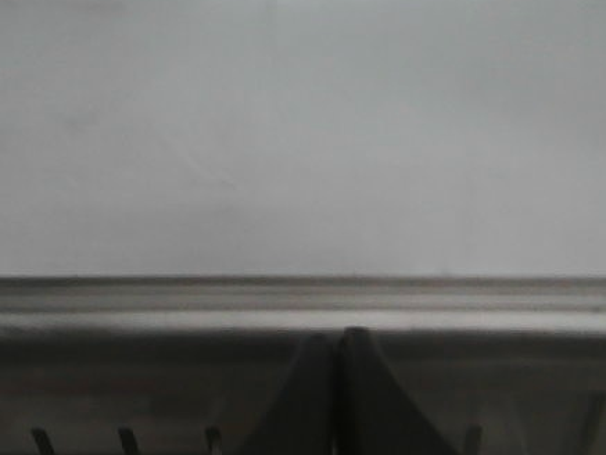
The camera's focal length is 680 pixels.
What's the depth of pixel [101, 319] in this frame? Roughly is fine. -> The picture puts pixel [101, 319] at a depth of 22 cm.
Need to know the nearer one: pixel [58, 56] or pixel [307, 433]. -> Out of pixel [58, 56] and pixel [307, 433], closest to the camera is pixel [307, 433].
what's the real distance pixel [38, 113] to pixel [101, 319]
Roughly is fine. -> The estimated distance from pixel [101, 319] to pixel [38, 113] is 7 cm.
